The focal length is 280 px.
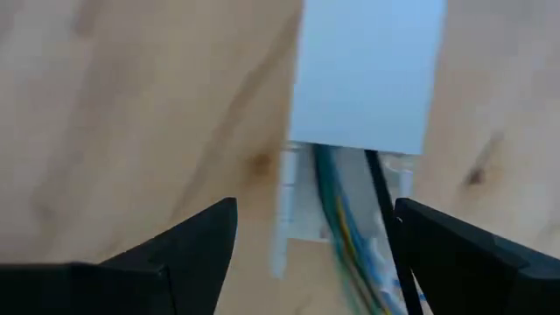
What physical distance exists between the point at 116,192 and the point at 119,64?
0.238ft

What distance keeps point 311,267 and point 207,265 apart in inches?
3.86

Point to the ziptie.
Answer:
[384, 218]

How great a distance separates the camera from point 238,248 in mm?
163

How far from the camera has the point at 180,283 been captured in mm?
63

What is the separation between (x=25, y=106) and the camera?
0.531 ft

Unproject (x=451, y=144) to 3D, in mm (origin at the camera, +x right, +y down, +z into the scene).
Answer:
(90, -8, 151)

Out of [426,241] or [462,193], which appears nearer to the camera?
[426,241]

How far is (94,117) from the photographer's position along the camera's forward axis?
0.525ft

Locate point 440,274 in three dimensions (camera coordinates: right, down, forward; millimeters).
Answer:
(42, 30, 74)

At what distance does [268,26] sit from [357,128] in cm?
8.0

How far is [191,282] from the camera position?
0.068 m

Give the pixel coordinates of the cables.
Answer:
(337, 222)

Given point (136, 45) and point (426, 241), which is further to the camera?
point (136, 45)

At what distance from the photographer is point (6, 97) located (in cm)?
16.2

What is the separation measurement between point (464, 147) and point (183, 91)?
0.155 meters

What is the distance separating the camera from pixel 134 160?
0.161 metres

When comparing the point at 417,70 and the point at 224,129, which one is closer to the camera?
the point at 417,70

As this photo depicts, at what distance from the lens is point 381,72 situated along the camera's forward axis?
107 millimetres
